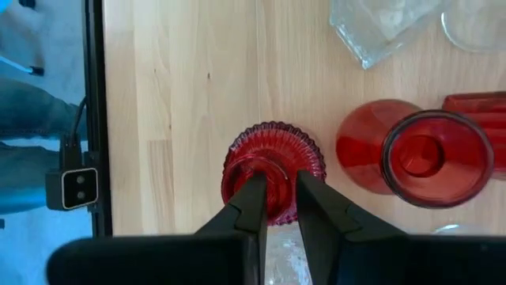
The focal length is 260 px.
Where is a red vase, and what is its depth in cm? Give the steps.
Location: (415, 153)
Opposite edges: (403, 199), (424, 111)
Apparent size = sqrt((424 - 403)^2 + (199 - 111)^2) = 90 px
True size ≈ 3.9 cm
Depth = focal length * true size / apparent size = 260 * 3.9 / 90 = 11.3 cm
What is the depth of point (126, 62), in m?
0.316
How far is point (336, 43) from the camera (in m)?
0.214
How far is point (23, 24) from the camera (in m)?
1.405
